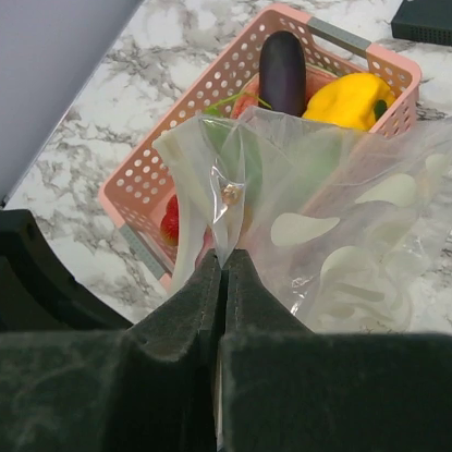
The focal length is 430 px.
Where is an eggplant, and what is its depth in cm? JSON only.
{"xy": [282, 71], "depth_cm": 44.1}
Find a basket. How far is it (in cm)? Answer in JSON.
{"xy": [212, 93], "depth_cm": 49.4}
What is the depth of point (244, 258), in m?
0.13
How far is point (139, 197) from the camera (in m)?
0.51
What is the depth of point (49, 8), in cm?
67.2
